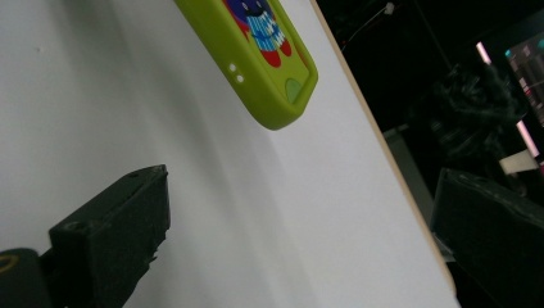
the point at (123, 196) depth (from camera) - 0.066 metres.
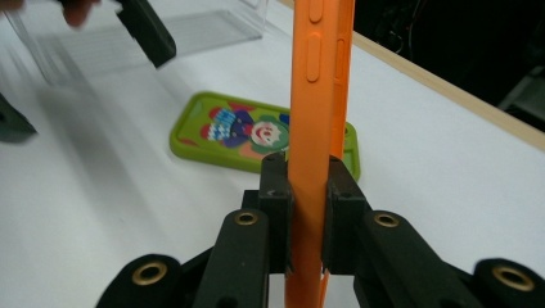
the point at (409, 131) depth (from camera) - 0.287 metres.
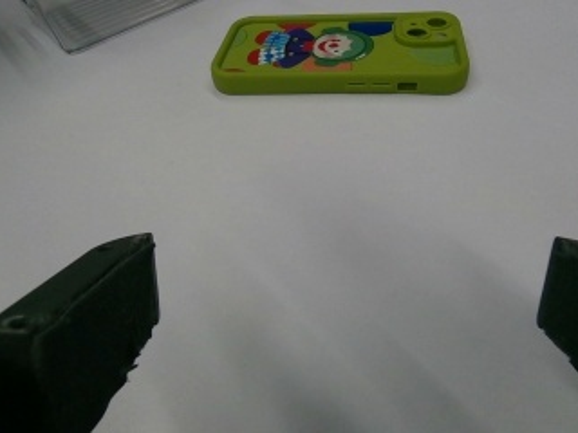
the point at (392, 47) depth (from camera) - 0.234 metres.
